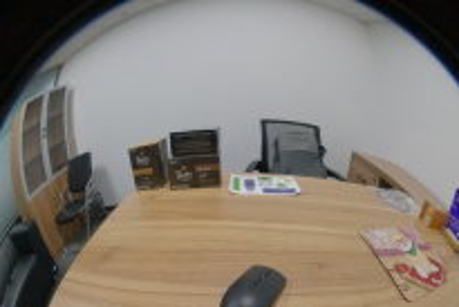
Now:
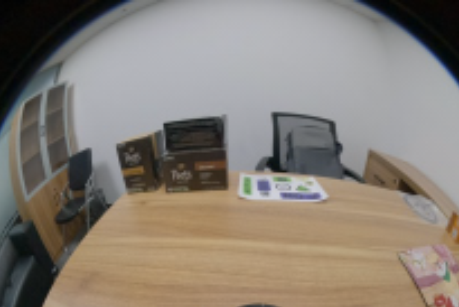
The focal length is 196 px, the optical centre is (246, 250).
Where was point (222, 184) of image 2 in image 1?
[216, 182]
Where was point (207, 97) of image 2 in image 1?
[201, 105]
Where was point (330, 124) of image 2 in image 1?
[314, 129]
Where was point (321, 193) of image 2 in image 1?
[296, 188]
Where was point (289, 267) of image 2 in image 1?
[266, 238]
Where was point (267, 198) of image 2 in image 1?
[252, 192]
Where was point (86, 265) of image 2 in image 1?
[106, 243]
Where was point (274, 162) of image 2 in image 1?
[262, 165]
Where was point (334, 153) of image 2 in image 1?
[318, 156]
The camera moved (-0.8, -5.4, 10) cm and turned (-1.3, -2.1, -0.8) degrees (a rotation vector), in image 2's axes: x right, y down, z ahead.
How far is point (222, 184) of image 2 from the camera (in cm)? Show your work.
In image 1: (216, 182)
Lens distortion: small
Corrected for the turn = (216, 182) rotated by (1.3, 2.1, 0.8) degrees = (224, 177)
Shift in y = 177 - 184 = -7 px, too small to triangulate
Depth by eye ≈ 41.7 cm
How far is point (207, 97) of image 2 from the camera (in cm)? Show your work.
In image 1: (201, 105)
Lens distortion: too large to triangulate
Depth by eye ≈ 112.9 cm
